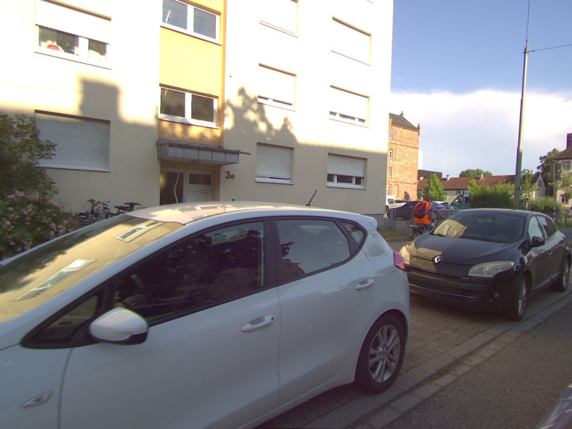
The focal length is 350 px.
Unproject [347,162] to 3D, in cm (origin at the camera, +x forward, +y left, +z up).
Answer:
(1570, -275, 221)

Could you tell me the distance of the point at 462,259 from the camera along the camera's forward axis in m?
4.77

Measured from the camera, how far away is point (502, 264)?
4.62 m

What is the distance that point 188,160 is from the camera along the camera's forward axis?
1159cm

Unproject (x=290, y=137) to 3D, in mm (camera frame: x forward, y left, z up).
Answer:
(13671, -195, 2859)

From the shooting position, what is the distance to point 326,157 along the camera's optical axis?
1476 centimetres

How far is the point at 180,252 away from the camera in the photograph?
3.22 metres

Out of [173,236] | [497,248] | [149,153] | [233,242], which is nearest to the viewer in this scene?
[173,236]

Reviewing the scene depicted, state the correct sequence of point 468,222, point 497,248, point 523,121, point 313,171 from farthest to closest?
point 523,121 > point 313,171 > point 468,222 > point 497,248

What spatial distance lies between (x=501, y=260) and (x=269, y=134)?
386 inches

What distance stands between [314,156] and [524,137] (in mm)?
14065

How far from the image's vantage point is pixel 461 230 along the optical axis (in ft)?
22.3

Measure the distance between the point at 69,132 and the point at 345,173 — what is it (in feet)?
34.0

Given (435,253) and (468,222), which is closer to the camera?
(435,253)

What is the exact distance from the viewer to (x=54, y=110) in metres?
9.29

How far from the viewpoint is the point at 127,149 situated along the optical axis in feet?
34.0

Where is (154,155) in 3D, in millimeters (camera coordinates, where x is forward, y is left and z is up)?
(10790, 3952, 1713)

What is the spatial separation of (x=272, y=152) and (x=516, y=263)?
390 inches

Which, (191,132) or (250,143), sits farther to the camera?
(250,143)

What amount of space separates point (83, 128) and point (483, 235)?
9976 mm

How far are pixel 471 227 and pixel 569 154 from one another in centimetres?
8421

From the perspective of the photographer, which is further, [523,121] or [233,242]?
[523,121]

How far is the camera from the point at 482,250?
15.6 feet
